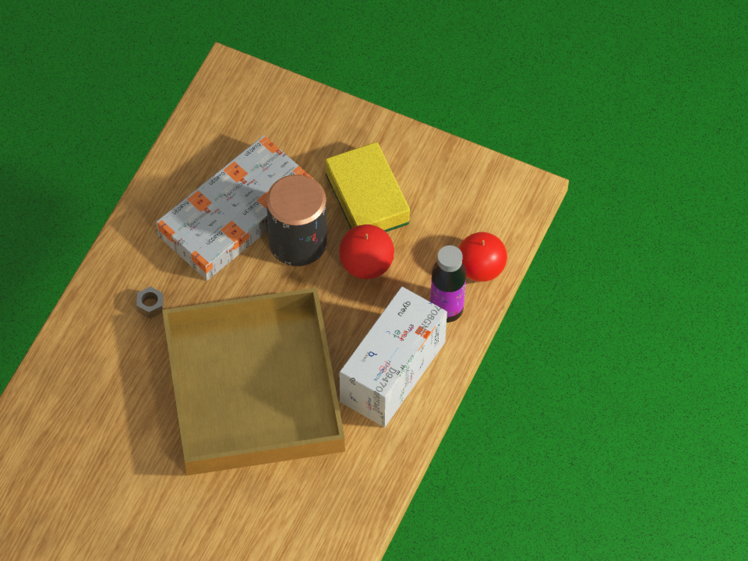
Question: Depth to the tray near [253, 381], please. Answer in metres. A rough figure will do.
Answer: 3.1m.

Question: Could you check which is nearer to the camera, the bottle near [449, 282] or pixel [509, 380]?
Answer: The bottle near [449, 282].

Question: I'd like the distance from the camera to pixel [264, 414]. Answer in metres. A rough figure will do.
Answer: 3.1m.

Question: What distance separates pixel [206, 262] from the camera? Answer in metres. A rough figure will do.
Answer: 3.2m.

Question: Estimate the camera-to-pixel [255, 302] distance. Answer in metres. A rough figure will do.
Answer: 3.1m.

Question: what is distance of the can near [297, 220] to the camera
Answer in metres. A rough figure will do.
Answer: 3.1m.

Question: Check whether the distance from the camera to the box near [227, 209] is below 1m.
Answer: No.

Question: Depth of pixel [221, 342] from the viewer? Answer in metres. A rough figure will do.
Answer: 3.1m.

